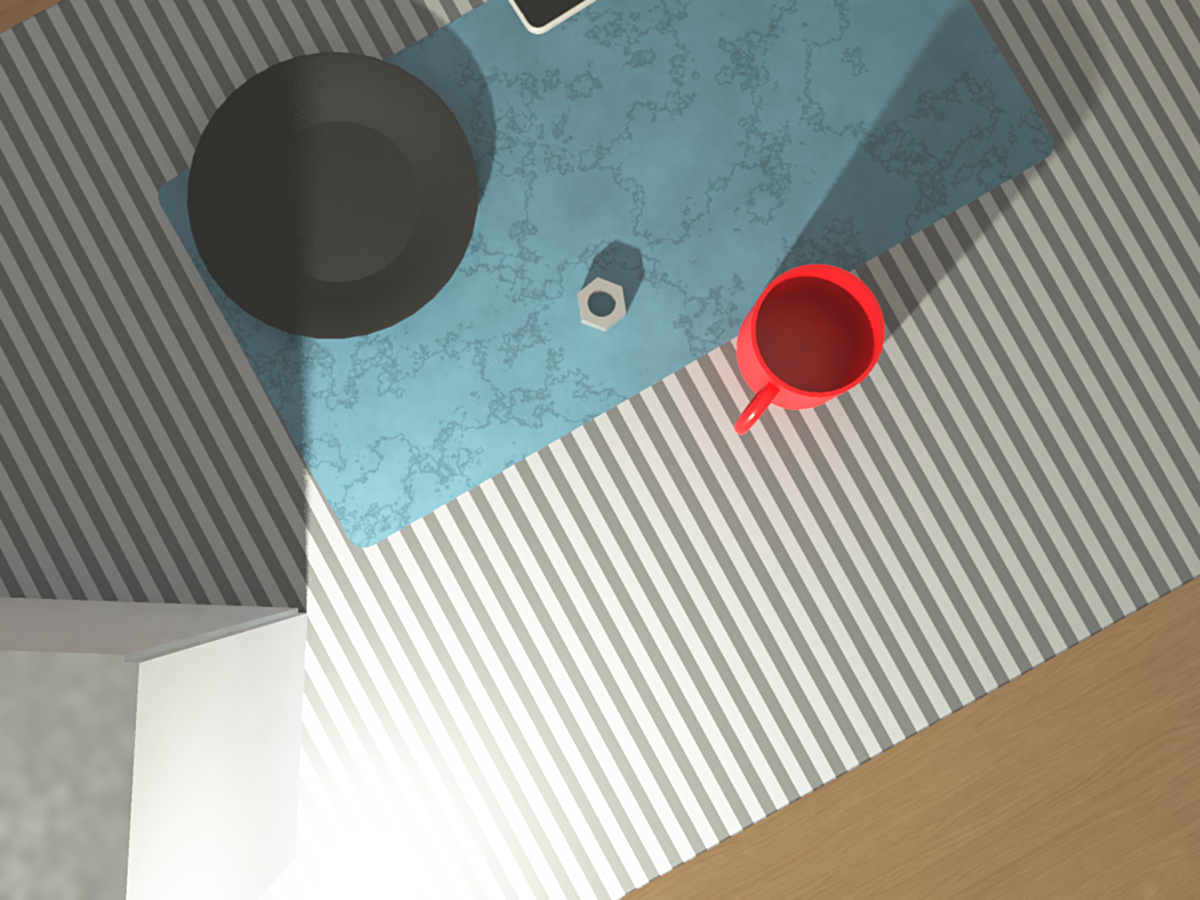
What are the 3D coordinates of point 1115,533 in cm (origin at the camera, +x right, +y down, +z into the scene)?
(36.9, 6.0, 96.4)

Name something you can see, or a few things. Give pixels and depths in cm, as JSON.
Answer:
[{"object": "nut", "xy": [606, 289], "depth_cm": 95.6}, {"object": "plate", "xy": [332, 195], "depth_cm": 97.2}]

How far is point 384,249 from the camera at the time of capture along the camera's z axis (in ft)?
3.18

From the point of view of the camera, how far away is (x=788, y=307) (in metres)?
0.97

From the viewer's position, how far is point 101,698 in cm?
60.7

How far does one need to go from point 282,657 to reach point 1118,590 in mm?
585

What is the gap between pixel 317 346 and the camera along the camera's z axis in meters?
0.97

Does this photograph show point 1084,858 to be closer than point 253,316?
No

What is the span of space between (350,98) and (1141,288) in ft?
1.93

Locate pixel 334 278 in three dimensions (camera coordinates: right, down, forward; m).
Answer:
(-0.191, -0.123, 0.969)

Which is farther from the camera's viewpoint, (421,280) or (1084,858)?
(1084,858)

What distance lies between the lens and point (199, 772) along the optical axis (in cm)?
70.7

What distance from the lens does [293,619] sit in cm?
91.5

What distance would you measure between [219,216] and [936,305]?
0.52 m

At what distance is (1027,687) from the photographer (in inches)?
74.48

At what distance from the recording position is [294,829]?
942 mm

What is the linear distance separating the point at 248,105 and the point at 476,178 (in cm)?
17.2
